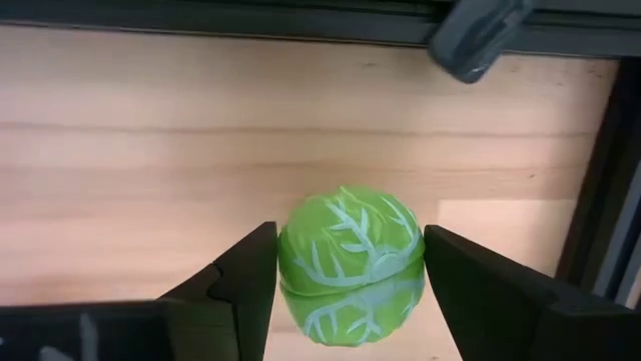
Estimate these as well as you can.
Measured in 3D, the distance from the green cabbage @ 350,263 to the spot at pixel 372,73 is 8.3 centimetres.
Measured in 3D, the distance from the spot at pixel 378,236 to the spot at pixel 441,132 is 7.6 centimetres.
Measured in 3D, the distance from the spot at pixel 56,211 to the spot at pixel 595,102 is 24.5 centimetres.
Measured in 3D, the distance from the spot at pixel 478,27 to the spot at pixel 83,272 is 19.0 centimetres.
The camera's distance to the spot at pixel 378,236 comes out to 9.2 centimetres.
Looking at the green cabbage @ 350,263 and the spot at pixel 372,73, the one further back is the spot at pixel 372,73.
In camera coordinates, the spot at pixel 441,132 has a depth of 14.5 centimetres.
